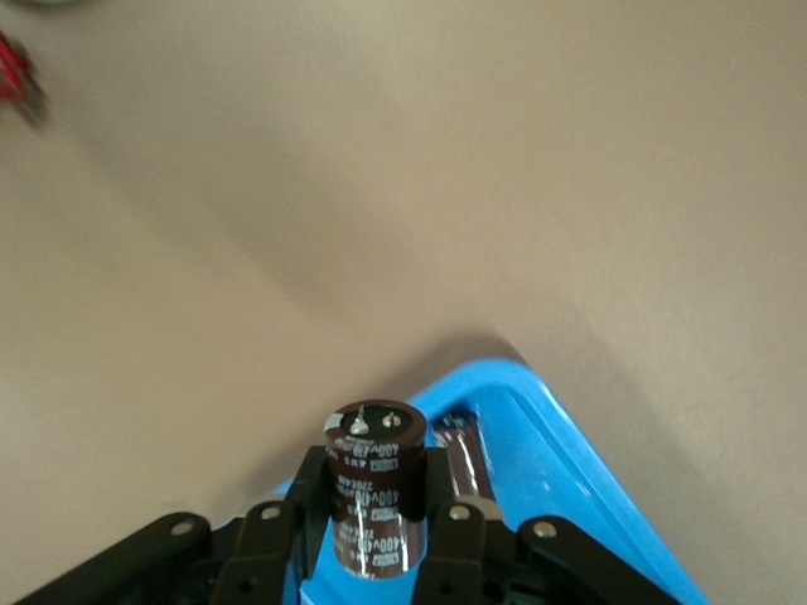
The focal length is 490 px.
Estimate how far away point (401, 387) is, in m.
0.318
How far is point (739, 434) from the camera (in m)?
0.296
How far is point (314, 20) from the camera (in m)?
0.274
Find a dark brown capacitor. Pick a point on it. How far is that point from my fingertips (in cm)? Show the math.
Where the fingertips would meet: pixel (376, 492), depth ~ 16.4 cm
Dark brown capacitor: pixel (372, 454), depth ~ 13.0 cm
Ahead = object depth - fingertip depth = 13.0 - 16.4 = -3.4 cm
Right of the fingertips ~ 0.1 cm
Down from the fingertips ~ -2.3 cm
Distance = sqrt(ahead**2 + right**2 + down**2) = sqrt((-3.4)**2 + 0.1**2 + (-2.3)**2) = 4.1 cm
